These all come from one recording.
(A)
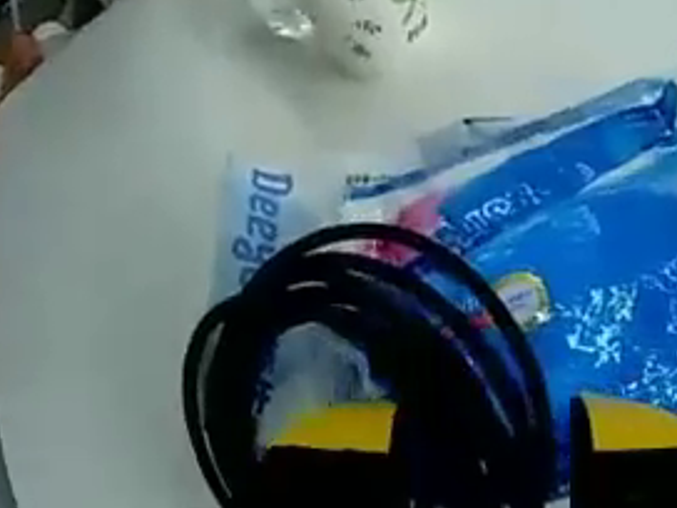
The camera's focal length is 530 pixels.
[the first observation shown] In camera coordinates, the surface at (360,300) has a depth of thirteen centimetres.
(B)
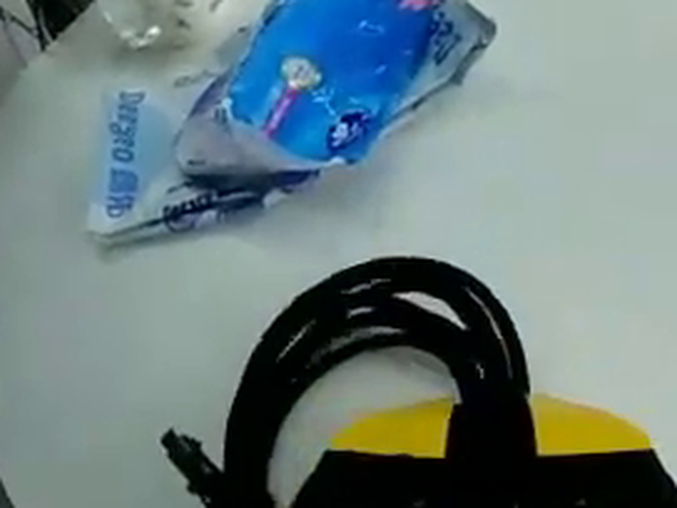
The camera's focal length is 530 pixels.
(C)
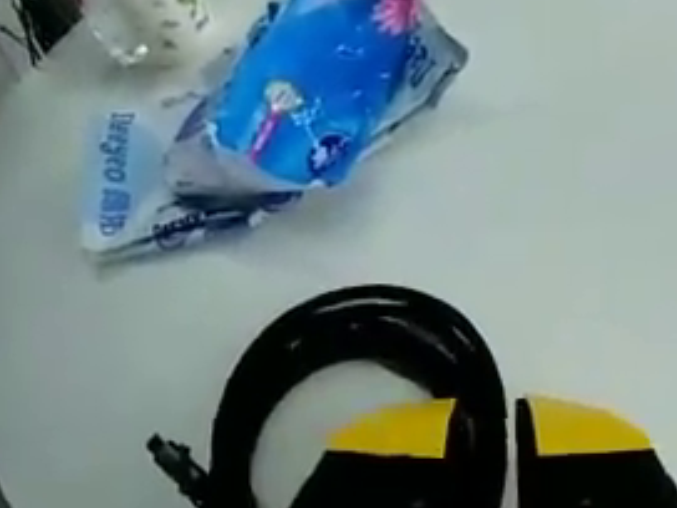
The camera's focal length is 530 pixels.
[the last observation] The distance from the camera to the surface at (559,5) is twenty-four centimetres.
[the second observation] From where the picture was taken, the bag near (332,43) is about twenty-three centimetres away.
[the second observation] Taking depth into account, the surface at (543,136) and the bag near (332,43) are eleven centimetres apart.
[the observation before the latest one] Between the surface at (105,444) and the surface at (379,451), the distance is sixteen centimetres.
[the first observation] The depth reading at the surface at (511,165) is sixteen centimetres.
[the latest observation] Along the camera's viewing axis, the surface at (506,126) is twenty-one centimetres out.
